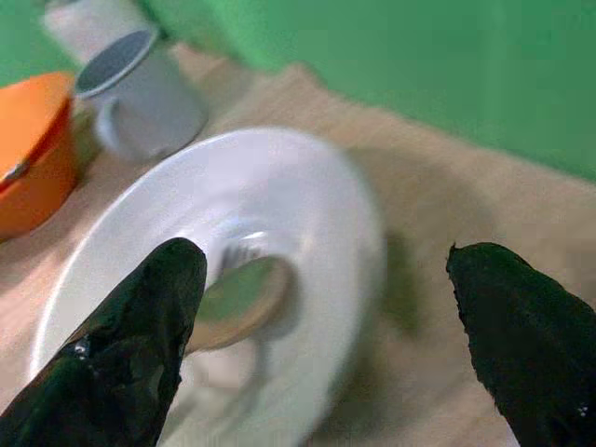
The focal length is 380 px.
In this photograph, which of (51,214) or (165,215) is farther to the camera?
(51,214)

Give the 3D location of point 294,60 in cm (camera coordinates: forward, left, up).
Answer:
(29.0, 0.2, 12.2)

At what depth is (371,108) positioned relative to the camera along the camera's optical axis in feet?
0.807

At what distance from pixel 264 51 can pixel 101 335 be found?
29.6 cm

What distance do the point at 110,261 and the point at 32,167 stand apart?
15.5 centimetres

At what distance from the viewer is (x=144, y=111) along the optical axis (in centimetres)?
28.7

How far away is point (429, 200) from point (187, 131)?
215 mm

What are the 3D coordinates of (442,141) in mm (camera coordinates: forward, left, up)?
(206, -80, 43)

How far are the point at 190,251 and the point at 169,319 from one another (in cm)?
1.9

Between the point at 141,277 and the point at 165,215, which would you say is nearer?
the point at 141,277

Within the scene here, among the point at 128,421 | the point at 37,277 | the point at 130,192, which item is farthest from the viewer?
the point at 37,277

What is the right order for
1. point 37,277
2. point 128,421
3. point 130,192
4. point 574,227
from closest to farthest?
point 128,421 → point 574,227 → point 130,192 → point 37,277

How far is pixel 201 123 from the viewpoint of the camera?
32.6 cm

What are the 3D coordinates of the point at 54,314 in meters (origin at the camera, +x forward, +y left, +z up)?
(0.187, 0.121, -0.047)

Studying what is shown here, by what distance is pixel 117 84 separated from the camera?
0.881ft

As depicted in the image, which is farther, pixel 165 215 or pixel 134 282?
pixel 165 215

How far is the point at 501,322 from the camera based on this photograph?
0.076 m

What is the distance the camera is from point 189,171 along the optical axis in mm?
211

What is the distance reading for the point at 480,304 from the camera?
8.4 cm

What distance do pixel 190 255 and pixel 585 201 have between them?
0.164 meters

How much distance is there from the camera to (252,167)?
20.4 centimetres

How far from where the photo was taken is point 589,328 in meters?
0.063

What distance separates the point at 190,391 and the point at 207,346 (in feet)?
0.076
